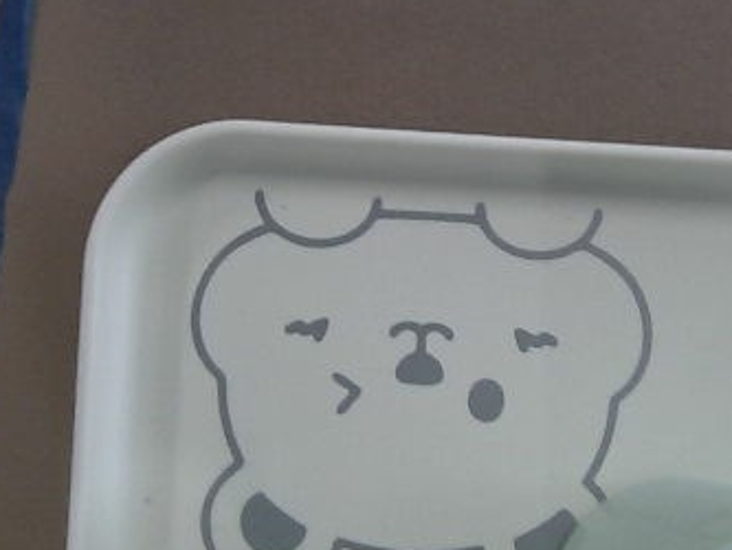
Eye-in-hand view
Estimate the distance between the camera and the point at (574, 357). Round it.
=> about 23 centimeters
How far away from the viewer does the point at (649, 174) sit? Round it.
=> about 23 centimeters
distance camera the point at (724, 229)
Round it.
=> about 23 centimeters
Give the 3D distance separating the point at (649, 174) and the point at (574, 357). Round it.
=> about 4 centimeters
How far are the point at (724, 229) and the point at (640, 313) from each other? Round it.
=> about 3 centimeters
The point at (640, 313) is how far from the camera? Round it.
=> about 23 centimeters
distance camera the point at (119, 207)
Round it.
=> about 22 centimeters
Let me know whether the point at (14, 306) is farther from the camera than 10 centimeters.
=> yes
